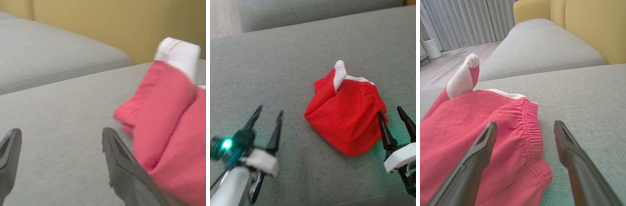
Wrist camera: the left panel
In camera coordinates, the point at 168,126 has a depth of 0.188 metres.
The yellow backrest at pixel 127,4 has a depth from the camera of 0.774 metres.
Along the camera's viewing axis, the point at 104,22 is 0.882 metres out.
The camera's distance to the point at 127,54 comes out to 0.813 metres.
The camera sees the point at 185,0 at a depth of 0.680 metres.
